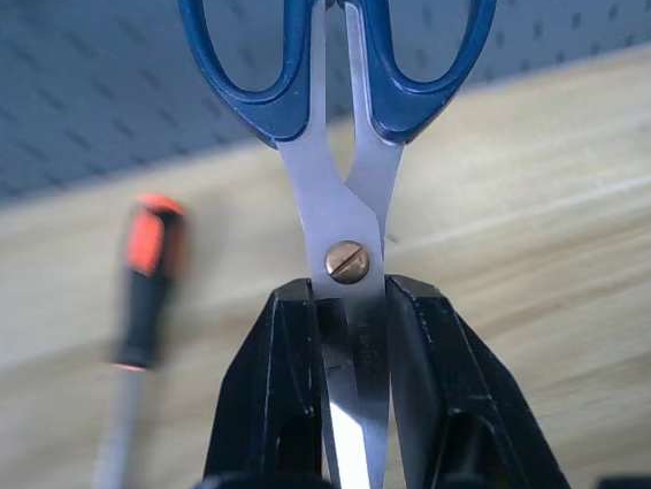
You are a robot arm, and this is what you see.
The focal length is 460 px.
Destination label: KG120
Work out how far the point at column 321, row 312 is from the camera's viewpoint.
95 millimetres
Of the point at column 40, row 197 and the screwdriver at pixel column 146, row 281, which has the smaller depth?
the screwdriver at pixel column 146, row 281
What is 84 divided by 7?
84 divided by 7 is 12.
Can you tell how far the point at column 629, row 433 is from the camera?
174 millimetres
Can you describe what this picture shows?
A black gripper holds a pair of blue-handled scissors by the blades above a light wood-grain surface, with a blurry orange-and-black screwdriver to the left and a grey-blue panel with rows of small slots behind.
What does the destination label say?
The destination label says KG120.
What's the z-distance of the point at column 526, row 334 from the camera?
197 millimetres
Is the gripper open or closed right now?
The gripper is closed on the blades of a pair of scissors.
